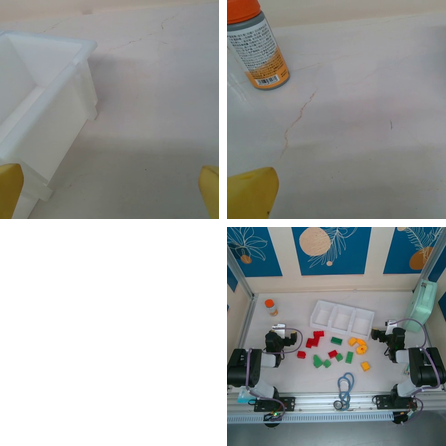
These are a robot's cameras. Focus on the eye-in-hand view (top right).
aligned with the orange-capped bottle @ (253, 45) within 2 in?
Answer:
No.
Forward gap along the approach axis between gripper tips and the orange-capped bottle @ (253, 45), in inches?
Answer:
5.4 in.
